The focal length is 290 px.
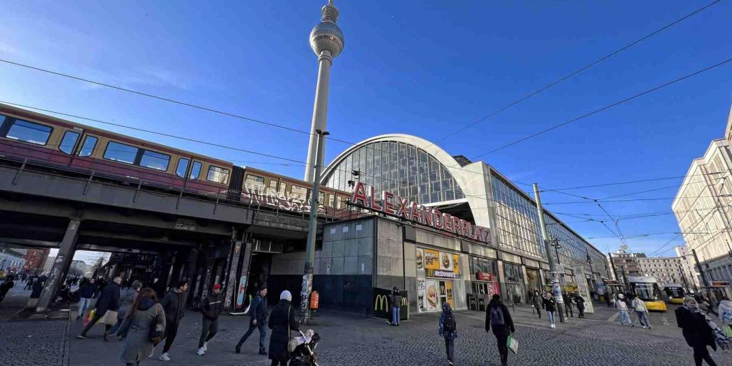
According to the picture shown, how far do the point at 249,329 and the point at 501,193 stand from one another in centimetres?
4155

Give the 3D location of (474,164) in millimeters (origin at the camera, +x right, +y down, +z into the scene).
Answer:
(14911, -2589, 39625)

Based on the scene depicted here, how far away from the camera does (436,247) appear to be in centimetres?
2342

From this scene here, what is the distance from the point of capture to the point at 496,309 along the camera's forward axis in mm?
7543

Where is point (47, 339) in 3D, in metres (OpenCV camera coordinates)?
(-9.80, 4.80, 8.85)

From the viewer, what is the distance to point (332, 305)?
1909cm

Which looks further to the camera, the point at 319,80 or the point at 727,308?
the point at 319,80

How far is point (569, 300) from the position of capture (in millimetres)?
22797

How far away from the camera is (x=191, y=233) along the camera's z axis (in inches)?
912

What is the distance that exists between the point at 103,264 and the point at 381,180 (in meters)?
82.4

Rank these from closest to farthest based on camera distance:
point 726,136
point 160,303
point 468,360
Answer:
point 160,303 → point 468,360 → point 726,136

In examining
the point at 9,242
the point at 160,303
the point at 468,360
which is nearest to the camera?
the point at 160,303

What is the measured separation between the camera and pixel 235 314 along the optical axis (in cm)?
1777

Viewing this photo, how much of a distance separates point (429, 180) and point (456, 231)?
17540 mm

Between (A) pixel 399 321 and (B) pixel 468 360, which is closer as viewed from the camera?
(B) pixel 468 360

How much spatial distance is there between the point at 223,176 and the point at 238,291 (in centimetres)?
798

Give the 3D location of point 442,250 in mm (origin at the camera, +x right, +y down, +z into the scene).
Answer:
(6393, 5663, 24125)

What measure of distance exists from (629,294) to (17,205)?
172 ft

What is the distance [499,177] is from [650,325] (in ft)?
92.8

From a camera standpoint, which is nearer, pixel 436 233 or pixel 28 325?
pixel 28 325

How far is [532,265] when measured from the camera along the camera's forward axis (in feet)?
136

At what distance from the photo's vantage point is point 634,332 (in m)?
13.8

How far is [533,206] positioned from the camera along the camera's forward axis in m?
53.5
